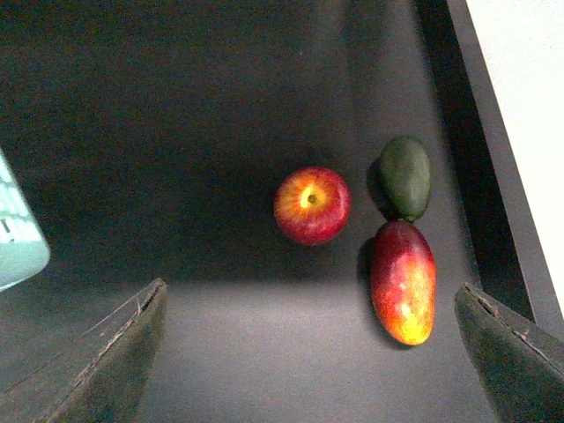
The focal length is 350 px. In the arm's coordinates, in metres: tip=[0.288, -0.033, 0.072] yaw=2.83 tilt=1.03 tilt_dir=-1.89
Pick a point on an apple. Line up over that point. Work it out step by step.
Apple: pixel (311, 205)
Spot straight below the gripper: (283, 377)
Offset right in the picture ≈ 0.024 m
Offset up in the picture ≈ 0.151 m
Picture right, in the arm's axes = (cos(yaw), sin(yaw)) = (cos(2.83), sin(2.83)) = (-0.952, 0.307)
Picture up, in the arm's axes = (-sin(yaw), cos(yaw)) = (-0.307, -0.952)
Move = offset right × picture right + offset up × picture up = 0.024 × (-0.952, 0.307) + 0.151 × (-0.307, -0.952) = (-0.069, -0.136) m
Goal = tip + move = (0.288, -0.033) + (-0.069, -0.136) = (0.219, -0.169) m
Distance to move = √((-0.069)² + (-0.136)²) = 0.153 m
Lined up before the move (within 0.02 m)? 0.153 ≥ 0.02, so no
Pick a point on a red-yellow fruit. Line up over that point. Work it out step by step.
Red-yellow fruit: pixel (402, 282)
Spot straight below the gripper: (283, 377)
Offset right in the picture ≈ 0.112 m
Offset up in the picture ≈ 0.080 m
Picture right, in the arm's axes = (cos(yaw), sin(yaw)) = (cos(2.83), sin(2.83)) = (-0.952, 0.307)
Picture up, in the arm's axes = (-sin(yaw), cos(yaw)) = (-0.307, -0.952)
Move = offset right × picture right + offset up × picture up = 0.112 × (-0.952, 0.307) + 0.080 × (-0.307, -0.952) = (-0.131, -0.042) m
Goal = tip + move = (0.288, -0.033) + (-0.131, -0.042) = (0.157, -0.075) m
Distance to move = √((-0.131)² + (-0.042)²) = 0.138 m
Lined up before the move (within 0.02 m)? 0.138 ≥ 0.02, so no
